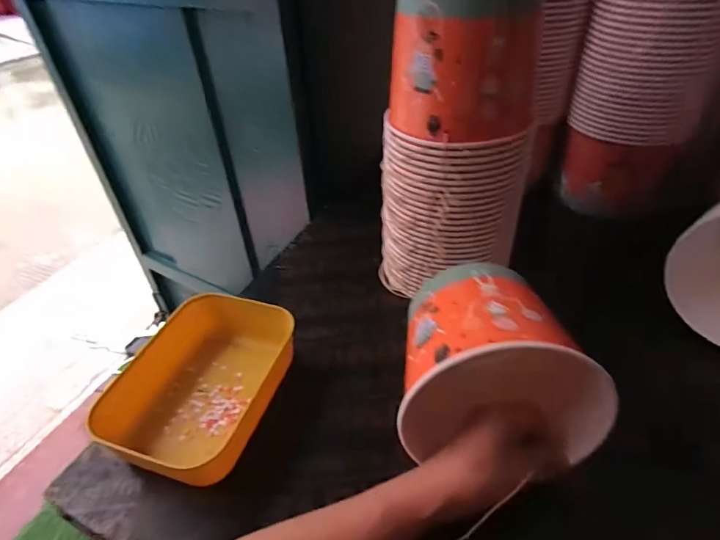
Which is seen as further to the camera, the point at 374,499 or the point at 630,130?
the point at 630,130

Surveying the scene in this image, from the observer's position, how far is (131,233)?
1284 millimetres

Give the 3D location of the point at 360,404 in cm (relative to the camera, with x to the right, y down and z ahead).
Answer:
(0.0, 14.4, 46.7)

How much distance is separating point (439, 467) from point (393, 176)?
301 mm

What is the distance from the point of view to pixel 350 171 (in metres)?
0.739

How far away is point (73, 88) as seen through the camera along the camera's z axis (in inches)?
40.75

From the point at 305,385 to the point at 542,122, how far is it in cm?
54.9

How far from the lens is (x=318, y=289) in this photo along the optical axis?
0.599 meters

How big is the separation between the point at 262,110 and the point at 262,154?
87mm

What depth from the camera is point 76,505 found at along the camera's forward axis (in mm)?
392

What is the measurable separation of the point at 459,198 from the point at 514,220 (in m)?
0.117

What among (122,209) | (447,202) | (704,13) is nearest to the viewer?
(447,202)

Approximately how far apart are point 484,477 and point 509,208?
31.4 centimetres

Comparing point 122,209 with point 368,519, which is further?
point 122,209

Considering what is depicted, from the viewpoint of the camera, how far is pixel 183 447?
423mm

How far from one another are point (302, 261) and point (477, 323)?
360 mm

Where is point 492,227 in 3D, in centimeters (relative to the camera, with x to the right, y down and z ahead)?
(15.2, -4.9, 50.3)

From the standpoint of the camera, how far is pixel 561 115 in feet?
2.240

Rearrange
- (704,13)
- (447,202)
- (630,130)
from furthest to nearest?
(630,130) → (704,13) → (447,202)

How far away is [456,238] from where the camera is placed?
1.617ft

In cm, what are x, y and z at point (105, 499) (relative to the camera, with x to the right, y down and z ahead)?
(-22.9, 20.6, 39.3)

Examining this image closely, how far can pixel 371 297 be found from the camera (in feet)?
1.896

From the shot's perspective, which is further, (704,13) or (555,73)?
(555,73)
